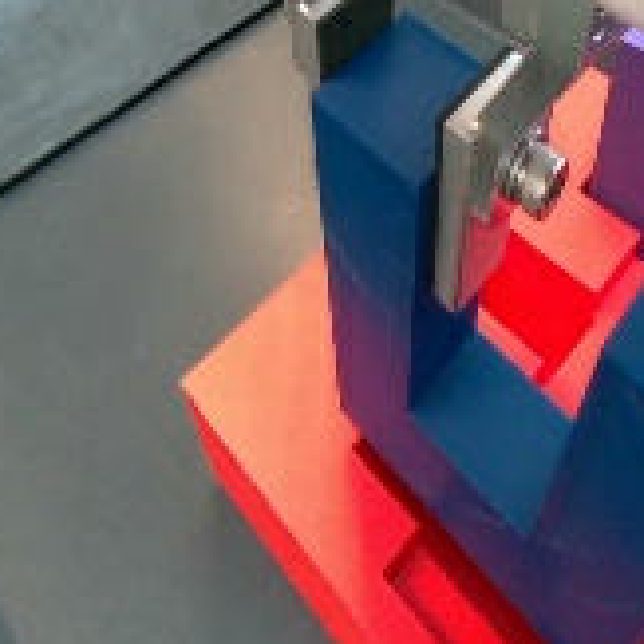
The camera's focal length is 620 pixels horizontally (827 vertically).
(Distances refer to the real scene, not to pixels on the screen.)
Based on this photo, what's the distance between point 298,389 and point 393,381? Roughly is fine.
Answer: 6 centimeters
Based on this photo, what's the distance between point 262,128 and point 345,476? Roughly is fine.
Answer: 23 centimeters
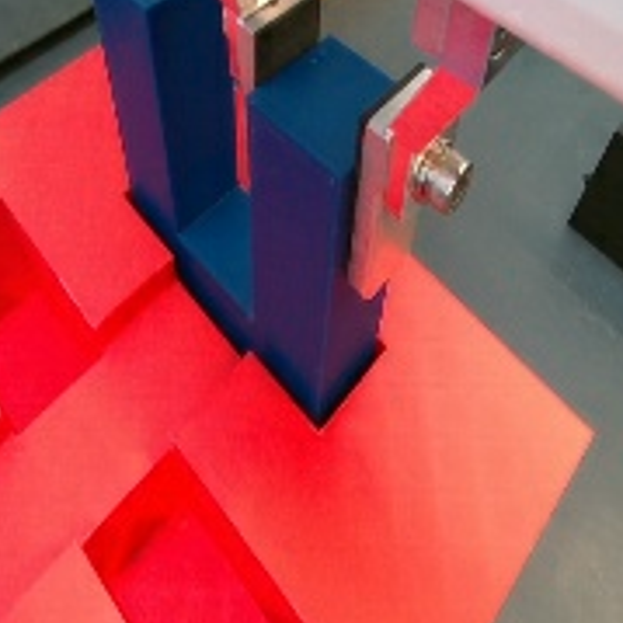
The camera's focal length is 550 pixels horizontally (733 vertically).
Based on this photo, what's the distance between point 398,301 and point 262,193? Roughly is fine.
Answer: 7 centimeters
Based on this photo, what's the distance between point 74,217 and point 60,516? Roughly is fine.
Answer: 8 centimeters
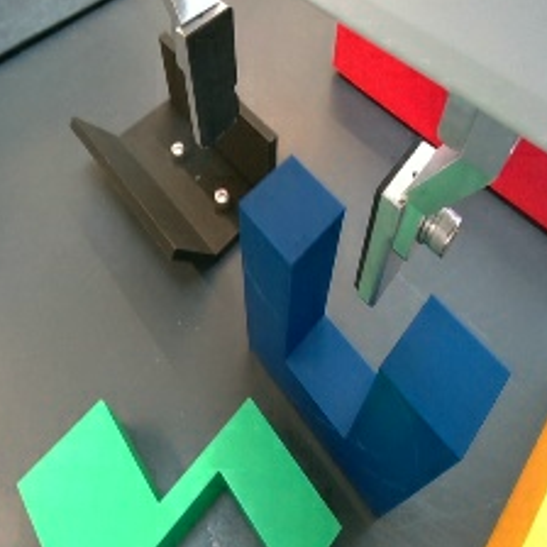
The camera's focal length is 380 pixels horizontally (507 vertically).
Based on this photo, what's the distance between point 384,543 and point 37,369? Roughly is fine.
Answer: 21 centimeters
Based on this photo, what's the distance between point 199,299 and point 159,228? Roughly is fine.
Answer: 4 centimeters
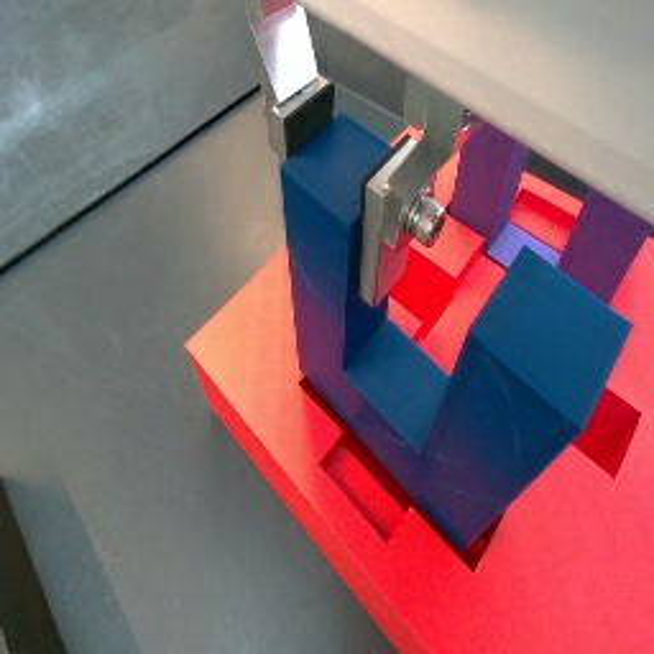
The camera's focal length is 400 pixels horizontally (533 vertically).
Based on this photo, what's the distance between point 200,463 and point 29,433? Roughly is fine.
Answer: 12 centimeters
Based on this photo, what's the distance between point 297,588 and point 106,371? Roughly is fine.
Answer: 18 centimeters
